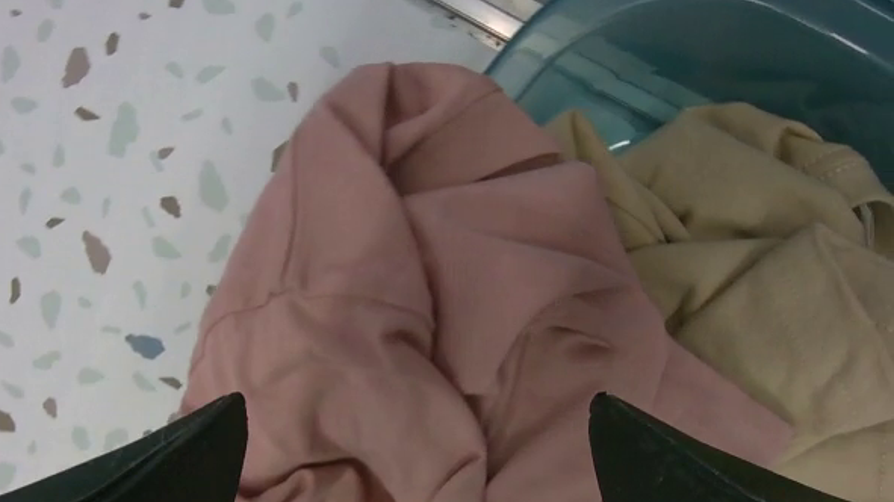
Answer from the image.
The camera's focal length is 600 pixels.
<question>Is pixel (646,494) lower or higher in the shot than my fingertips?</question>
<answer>Lower.</answer>
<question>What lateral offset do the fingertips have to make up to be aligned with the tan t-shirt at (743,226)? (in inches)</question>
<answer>4.7 in to the right.</answer>
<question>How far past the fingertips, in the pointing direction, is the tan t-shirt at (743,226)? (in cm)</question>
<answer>8.8 cm.</answer>
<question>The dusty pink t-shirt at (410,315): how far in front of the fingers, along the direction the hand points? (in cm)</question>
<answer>2.9 cm.</answer>
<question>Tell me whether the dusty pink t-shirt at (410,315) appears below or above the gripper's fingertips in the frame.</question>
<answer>Above.</answer>
